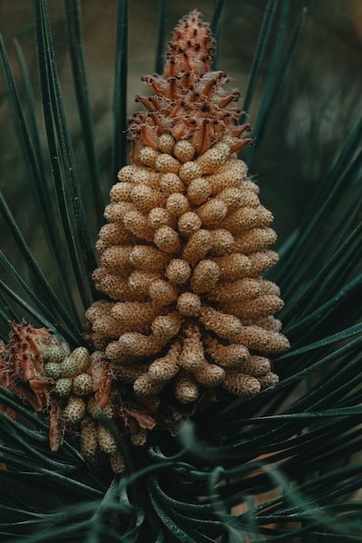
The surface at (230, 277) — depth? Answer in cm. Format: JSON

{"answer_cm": 21}

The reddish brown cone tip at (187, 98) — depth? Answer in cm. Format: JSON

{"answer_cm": 22}

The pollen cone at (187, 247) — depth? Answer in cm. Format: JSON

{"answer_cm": 21}

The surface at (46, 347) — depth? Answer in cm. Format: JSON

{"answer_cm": 21}

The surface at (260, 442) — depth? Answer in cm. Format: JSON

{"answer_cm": 20}

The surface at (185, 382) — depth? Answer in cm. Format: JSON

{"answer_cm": 21}

